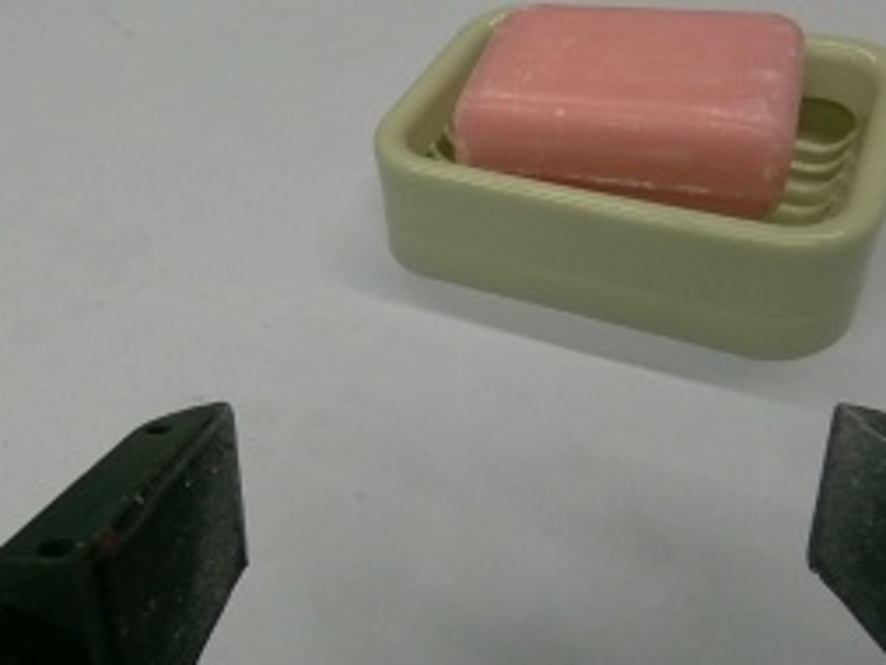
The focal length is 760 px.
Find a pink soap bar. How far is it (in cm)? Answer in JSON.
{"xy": [632, 103], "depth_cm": 16.7}
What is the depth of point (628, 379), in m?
0.177
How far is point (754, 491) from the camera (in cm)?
15.6
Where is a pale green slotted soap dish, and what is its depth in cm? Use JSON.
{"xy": [740, 288], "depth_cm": 16.4}
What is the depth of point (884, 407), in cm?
16.5
